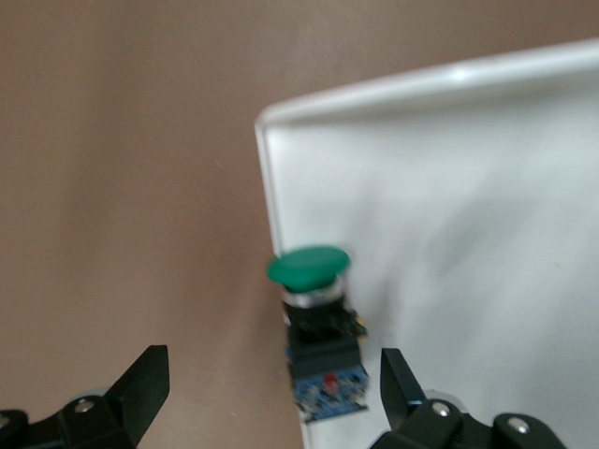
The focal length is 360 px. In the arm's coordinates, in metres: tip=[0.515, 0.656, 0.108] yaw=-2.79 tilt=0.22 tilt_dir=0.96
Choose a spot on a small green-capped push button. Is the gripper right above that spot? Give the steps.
Small green-capped push button: at (309, 268)
Going straight down, the gripper lands at: (294, 316)
Error right in the picture ≈ 0.008 m
Error up in the picture ≈ 0.028 m
Picture right, in the arm's axes = (cos(yaw), sin(yaw)) = (cos(-2.79), sin(-2.79)) = (-0.939, -0.344)
Picture up, in the arm's axes = (-sin(yaw), cos(yaw)) = (0.344, -0.939)
Move = error right × picture right + error up × picture up = 0.008 × (-0.939, -0.344) + 0.028 × (0.344, -0.939) = (0.002, -0.029) m
Target = tip + move = (0.515, 0.656) + (0.002, -0.029) = (0.517, 0.627) m
Distance to move = √(0.002² + (-0.029)²) = 0.029 m
Lined up (within 0.02 m)? 0.029 ≥ 0.02, so no
